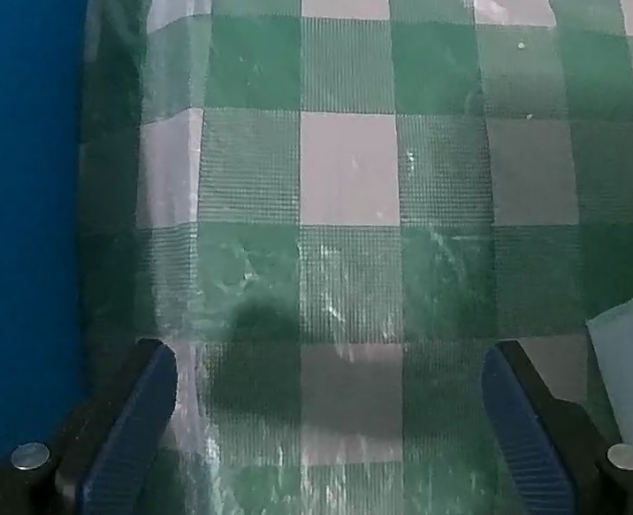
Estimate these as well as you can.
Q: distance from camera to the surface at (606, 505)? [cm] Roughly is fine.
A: Around 7cm
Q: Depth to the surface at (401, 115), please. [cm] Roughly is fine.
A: Around 16cm
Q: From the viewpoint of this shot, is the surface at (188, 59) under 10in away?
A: Yes
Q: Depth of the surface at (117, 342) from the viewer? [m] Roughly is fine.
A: Around 0.17m
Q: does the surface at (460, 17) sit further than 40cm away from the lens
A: No
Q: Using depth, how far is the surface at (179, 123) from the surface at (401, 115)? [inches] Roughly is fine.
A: Around 3in
